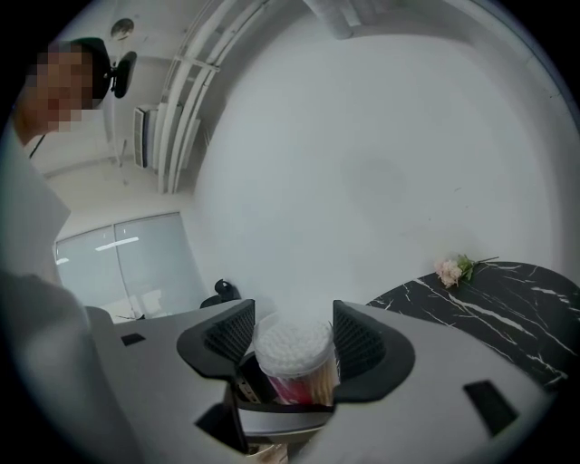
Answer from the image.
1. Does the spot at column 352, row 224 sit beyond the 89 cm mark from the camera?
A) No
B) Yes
A
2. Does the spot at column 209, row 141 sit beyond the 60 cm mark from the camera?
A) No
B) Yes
B
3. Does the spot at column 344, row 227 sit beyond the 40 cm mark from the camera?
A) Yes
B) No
A
